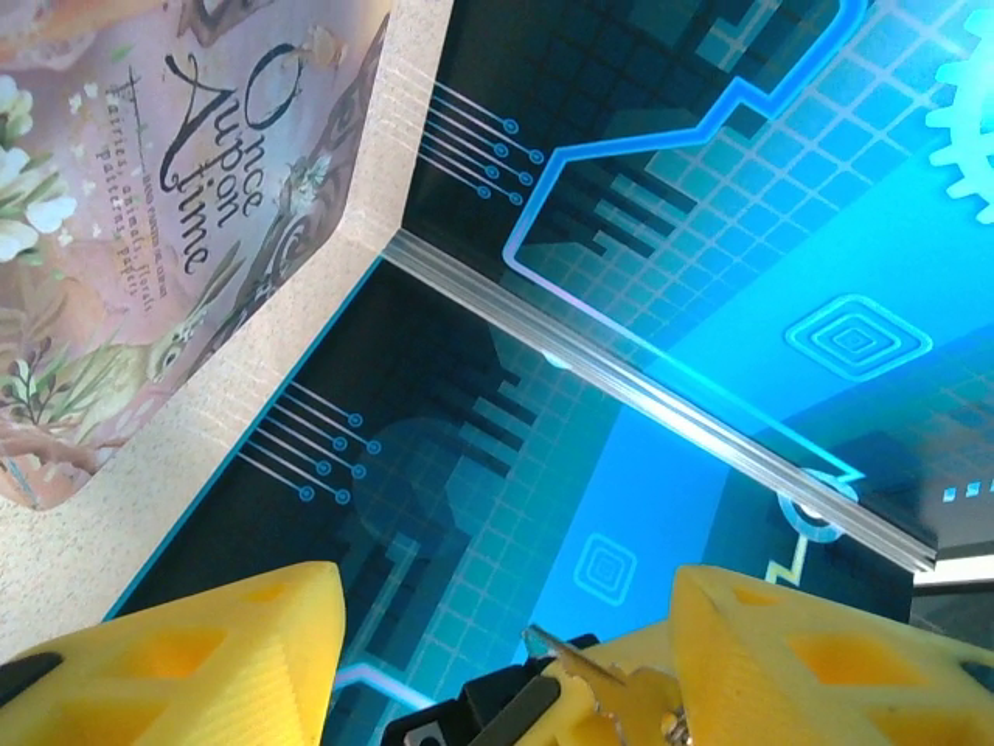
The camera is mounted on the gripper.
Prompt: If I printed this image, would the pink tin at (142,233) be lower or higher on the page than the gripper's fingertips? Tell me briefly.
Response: The pink tin at (142,233) is higher in the image.

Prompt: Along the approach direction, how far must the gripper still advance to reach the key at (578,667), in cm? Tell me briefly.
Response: Roughly 0.9 cm ahead of the tips.

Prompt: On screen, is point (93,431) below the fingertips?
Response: No.

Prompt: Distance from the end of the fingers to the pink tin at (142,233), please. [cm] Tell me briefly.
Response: I estimate 13.1 cm.

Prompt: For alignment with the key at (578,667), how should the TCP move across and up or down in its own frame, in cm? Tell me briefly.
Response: You'd move 1.4 cm to the right and 2.9 cm down.

